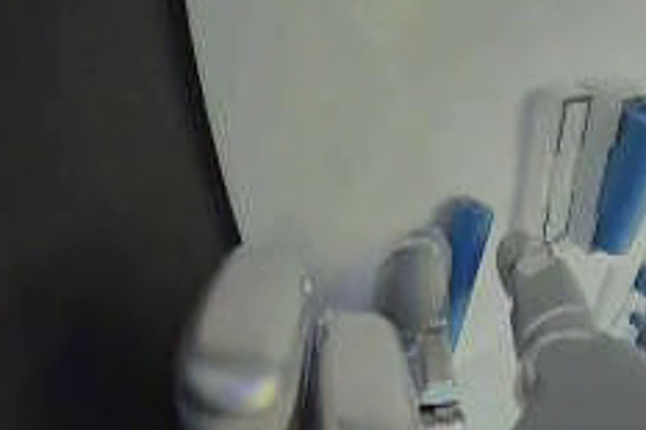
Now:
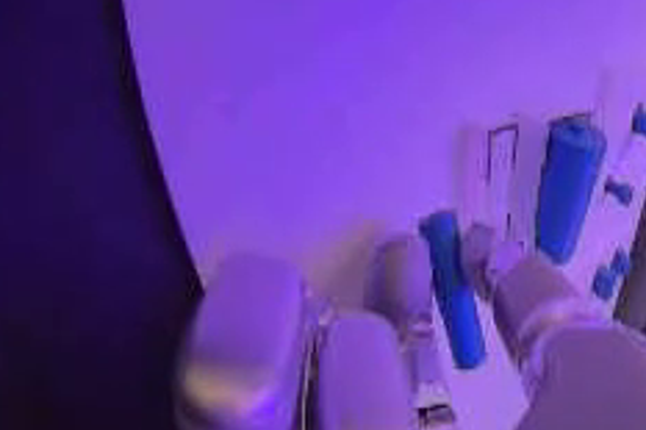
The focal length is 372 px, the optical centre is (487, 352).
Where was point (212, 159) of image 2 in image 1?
[260, 92]
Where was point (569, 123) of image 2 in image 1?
[641, 103]
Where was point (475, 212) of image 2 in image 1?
[537, 190]
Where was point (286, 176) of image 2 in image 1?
[344, 121]
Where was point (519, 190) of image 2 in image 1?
[584, 170]
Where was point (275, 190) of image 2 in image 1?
[330, 136]
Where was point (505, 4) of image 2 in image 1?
out of view
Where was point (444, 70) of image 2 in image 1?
[518, 30]
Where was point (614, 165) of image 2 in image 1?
out of view
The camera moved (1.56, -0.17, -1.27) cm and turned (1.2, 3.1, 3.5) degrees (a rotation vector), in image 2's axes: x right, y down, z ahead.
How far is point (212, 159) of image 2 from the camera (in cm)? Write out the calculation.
In image 1: (260, 92)
Lens distortion: too large to triangulate
Depth by eye ≈ 8.1 cm
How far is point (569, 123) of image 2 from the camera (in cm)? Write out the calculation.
In image 1: (641, 103)
Lens distortion: too large to triangulate
Depth by eye ≈ 16.6 cm
